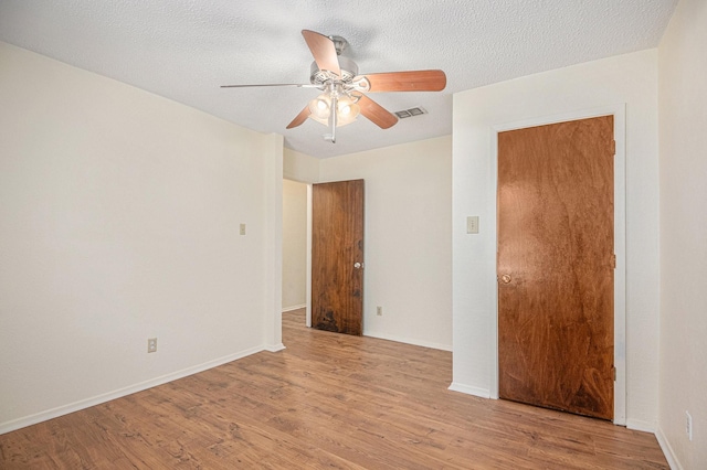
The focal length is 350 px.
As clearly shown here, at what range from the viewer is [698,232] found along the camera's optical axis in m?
1.57

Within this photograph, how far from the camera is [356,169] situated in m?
4.79

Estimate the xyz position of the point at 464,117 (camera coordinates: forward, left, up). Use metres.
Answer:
(2.86, -0.92, 0.97)

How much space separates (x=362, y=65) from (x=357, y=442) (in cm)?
247

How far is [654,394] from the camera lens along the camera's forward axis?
7.14 ft

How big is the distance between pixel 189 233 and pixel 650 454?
3660mm

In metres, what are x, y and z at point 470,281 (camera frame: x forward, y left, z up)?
(2.79, -0.94, -0.38)

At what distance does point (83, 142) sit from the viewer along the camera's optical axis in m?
2.52

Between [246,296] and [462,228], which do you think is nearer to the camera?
[462,228]

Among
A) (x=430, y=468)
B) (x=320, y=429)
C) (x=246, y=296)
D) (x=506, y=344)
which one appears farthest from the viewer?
(x=246, y=296)

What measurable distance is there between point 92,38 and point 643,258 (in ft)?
12.2

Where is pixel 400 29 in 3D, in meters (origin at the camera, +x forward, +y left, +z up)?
(2.01, -0.27, 1.20)

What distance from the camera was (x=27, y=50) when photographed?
7.37 ft

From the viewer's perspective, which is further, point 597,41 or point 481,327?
point 481,327

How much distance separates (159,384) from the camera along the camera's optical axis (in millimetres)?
2924

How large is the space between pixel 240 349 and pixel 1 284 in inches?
79.8

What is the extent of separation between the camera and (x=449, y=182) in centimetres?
402

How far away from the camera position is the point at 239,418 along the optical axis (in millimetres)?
2355

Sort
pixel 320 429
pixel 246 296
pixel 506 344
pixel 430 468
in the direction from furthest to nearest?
pixel 246 296
pixel 506 344
pixel 320 429
pixel 430 468

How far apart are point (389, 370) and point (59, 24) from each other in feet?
11.4

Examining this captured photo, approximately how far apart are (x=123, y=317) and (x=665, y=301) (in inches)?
147

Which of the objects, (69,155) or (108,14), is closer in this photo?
(108,14)

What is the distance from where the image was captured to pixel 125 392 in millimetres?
2713
